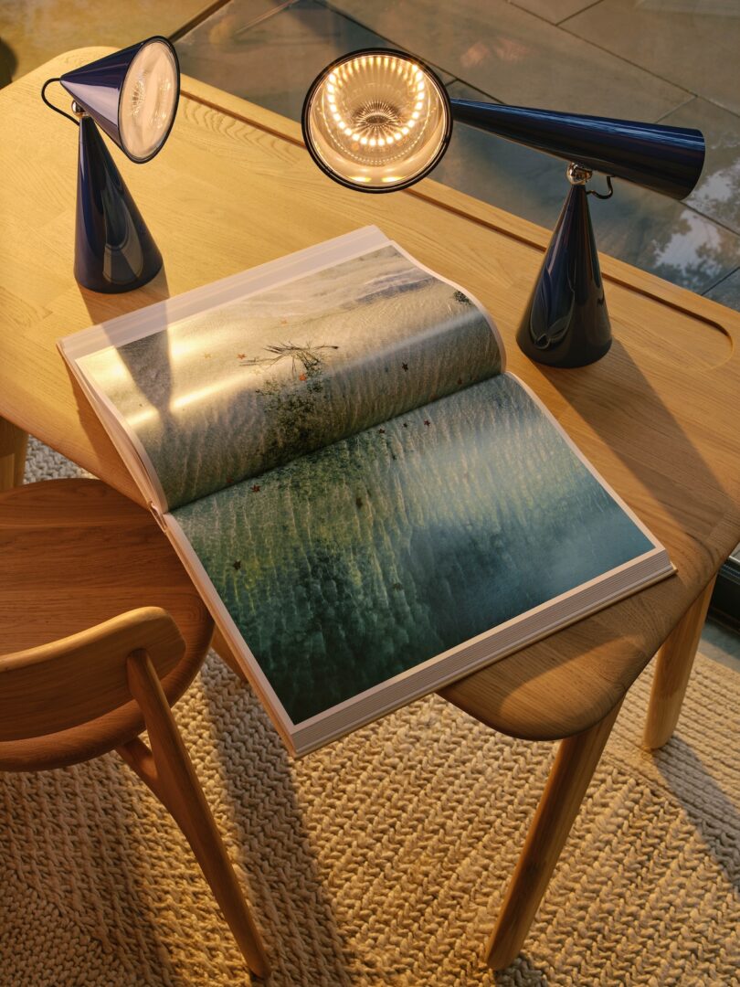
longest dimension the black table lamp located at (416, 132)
close to 0.4 meters
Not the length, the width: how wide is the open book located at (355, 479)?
Something like 0.5 meters.
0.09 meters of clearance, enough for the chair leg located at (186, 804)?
yes
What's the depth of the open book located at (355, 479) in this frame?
Roughly 1.5 meters from the viewpoint.
